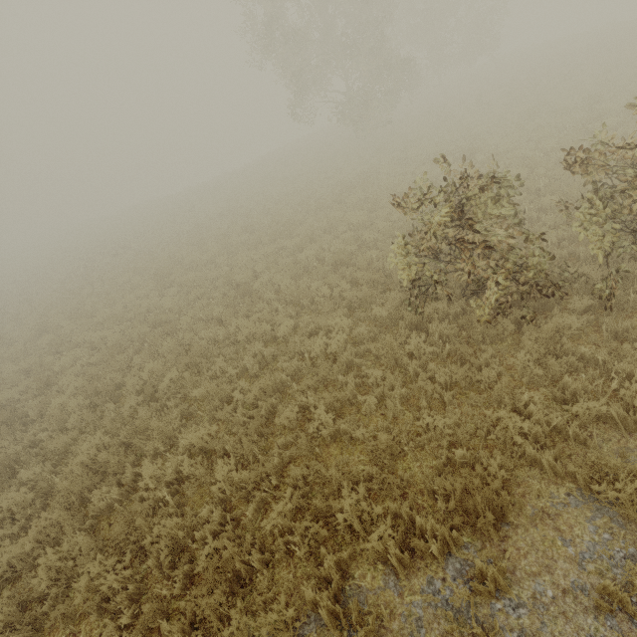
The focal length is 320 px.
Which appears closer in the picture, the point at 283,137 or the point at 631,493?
the point at 631,493

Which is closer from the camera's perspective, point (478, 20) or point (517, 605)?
point (517, 605)

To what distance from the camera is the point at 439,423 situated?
15.1 ft

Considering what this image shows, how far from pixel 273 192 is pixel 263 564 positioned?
20.0m

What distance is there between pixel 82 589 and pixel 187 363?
477 cm

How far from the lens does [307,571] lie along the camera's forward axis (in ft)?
13.2

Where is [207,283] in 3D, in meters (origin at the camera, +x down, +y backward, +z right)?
(-1.38, -12.42, -4.33)

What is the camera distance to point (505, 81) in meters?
23.2

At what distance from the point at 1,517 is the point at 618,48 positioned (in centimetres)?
3460

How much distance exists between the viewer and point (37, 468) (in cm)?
693

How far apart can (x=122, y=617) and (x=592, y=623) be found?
5.38 m

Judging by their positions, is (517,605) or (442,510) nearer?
(517,605)

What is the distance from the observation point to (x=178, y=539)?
480cm

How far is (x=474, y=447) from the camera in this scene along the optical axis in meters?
4.51

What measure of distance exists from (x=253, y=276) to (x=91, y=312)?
7.84 meters

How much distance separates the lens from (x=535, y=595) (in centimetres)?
317

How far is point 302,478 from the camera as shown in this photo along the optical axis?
4953 mm

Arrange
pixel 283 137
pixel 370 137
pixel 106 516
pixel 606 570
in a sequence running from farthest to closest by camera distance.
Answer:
pixel 283 137, pixel 370 137, pixel 106 516, pixel 606 570

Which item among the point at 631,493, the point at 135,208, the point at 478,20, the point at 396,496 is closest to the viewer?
the point at 631,493

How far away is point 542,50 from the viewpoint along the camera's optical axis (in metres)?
29.2

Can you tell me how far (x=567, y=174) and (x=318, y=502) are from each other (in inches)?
438

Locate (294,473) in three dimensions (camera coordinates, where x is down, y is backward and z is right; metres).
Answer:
(2.38, -4.90, -0.38)
